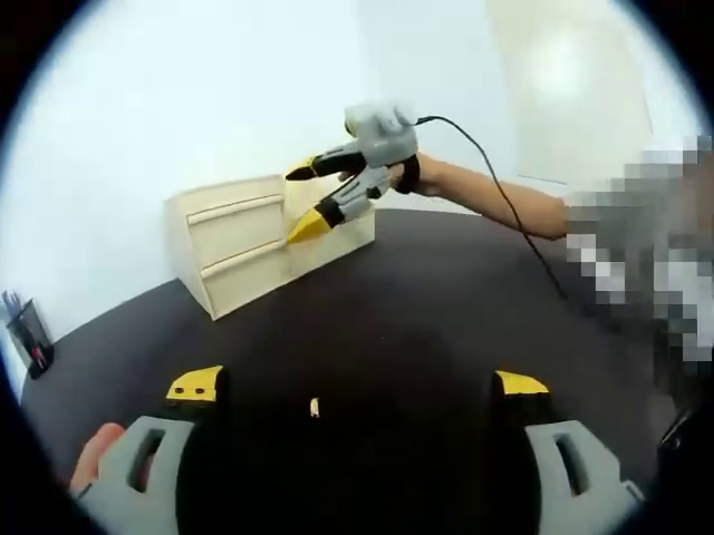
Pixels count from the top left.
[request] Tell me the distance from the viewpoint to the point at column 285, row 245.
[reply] It's about 0.298 m away.
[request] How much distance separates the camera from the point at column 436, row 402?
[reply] Around 0.129 m.
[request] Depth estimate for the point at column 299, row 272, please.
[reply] Looks like 0.329 m.
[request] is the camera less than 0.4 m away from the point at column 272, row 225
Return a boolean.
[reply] true
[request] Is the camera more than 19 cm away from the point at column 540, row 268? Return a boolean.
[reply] true
